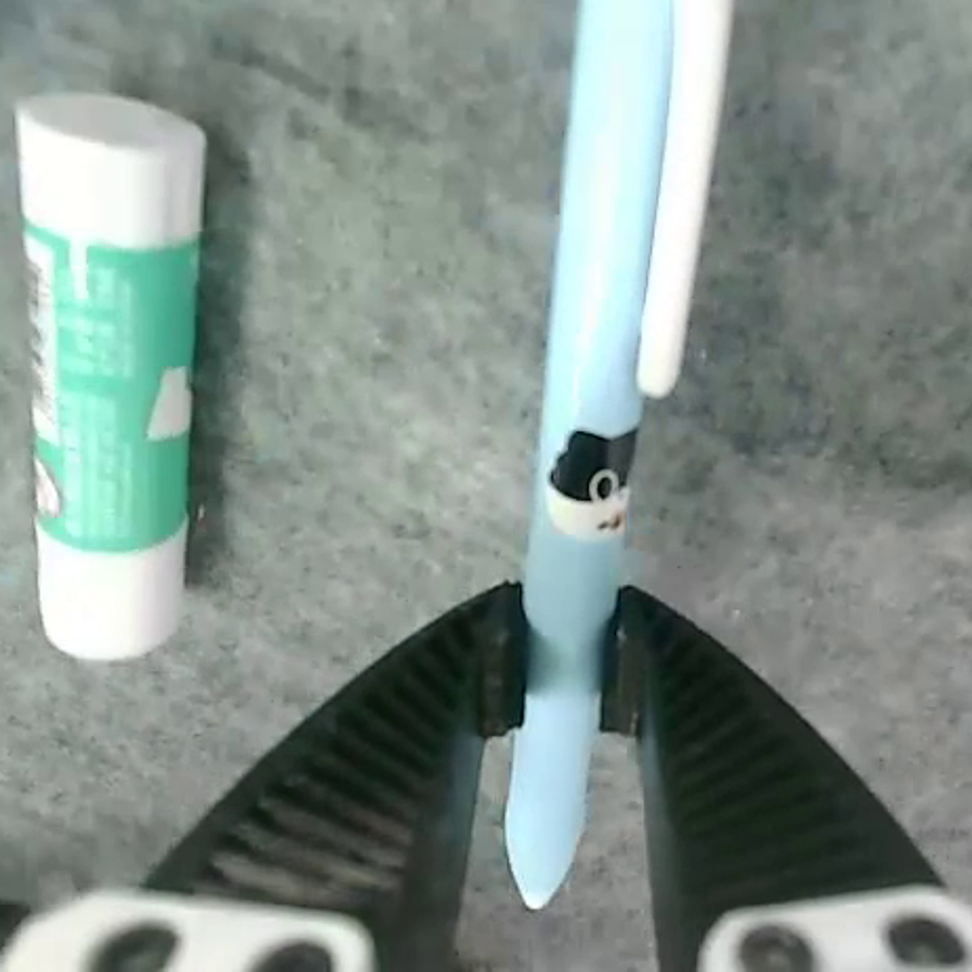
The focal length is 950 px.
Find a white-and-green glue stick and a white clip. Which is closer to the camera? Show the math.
White-and-green glue stick: at (110, 373), depth ~ 13.2 cm
White clip: at (676, 261), depth ~ 10.2 cm
Depths: 10.2 < 13.2
Closer: white clip
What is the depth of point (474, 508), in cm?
15.7
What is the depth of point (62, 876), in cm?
20.9
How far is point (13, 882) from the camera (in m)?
0.211
